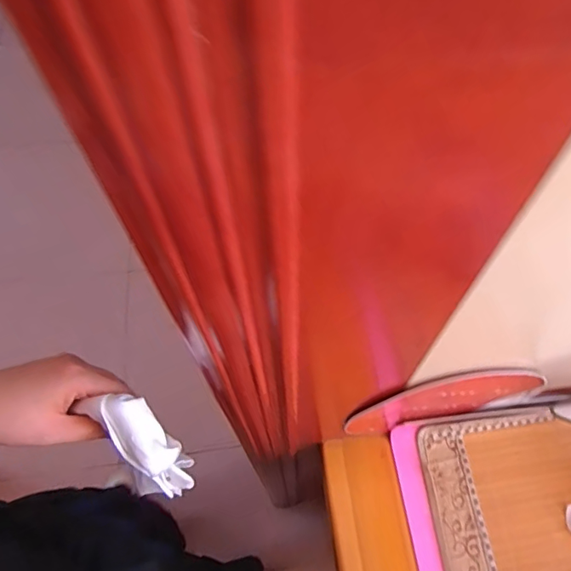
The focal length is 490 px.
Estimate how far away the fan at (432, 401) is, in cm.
52.7
